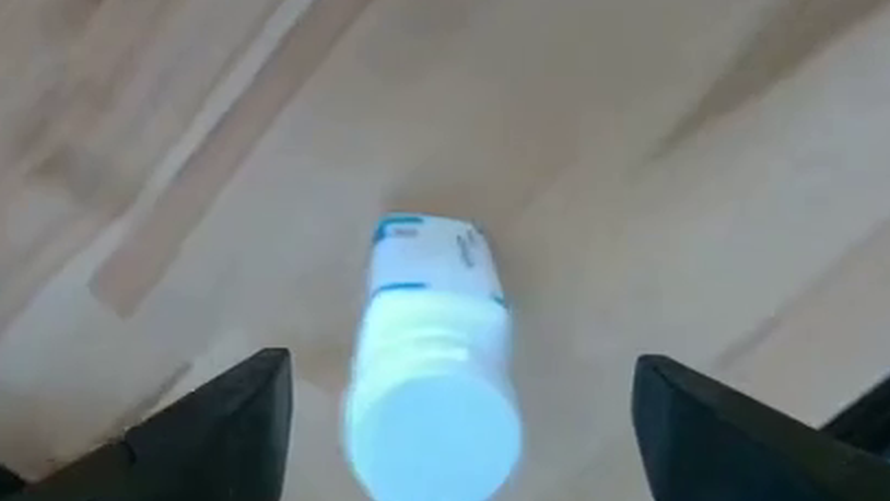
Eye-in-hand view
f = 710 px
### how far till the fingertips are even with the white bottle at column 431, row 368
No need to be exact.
41 mm

